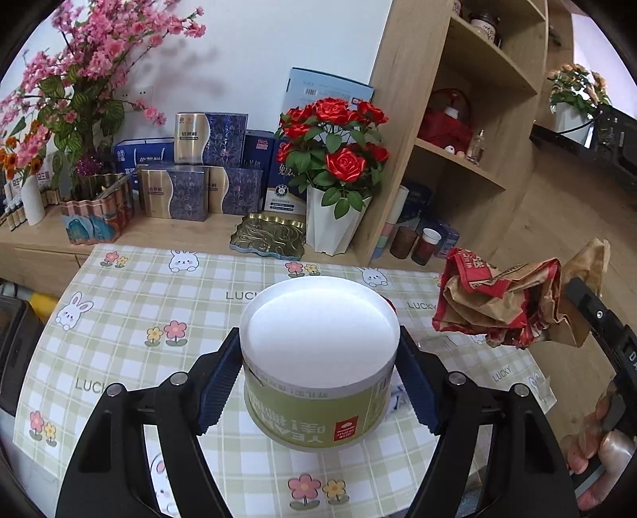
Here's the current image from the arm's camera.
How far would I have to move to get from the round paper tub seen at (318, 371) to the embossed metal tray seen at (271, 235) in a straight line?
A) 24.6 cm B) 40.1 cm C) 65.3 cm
C) 65.3 cm
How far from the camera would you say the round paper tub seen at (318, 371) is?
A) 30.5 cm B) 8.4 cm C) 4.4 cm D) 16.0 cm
B) 8.4 cm
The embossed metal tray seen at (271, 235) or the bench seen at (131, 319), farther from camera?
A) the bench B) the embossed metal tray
B) the embossed metal tray
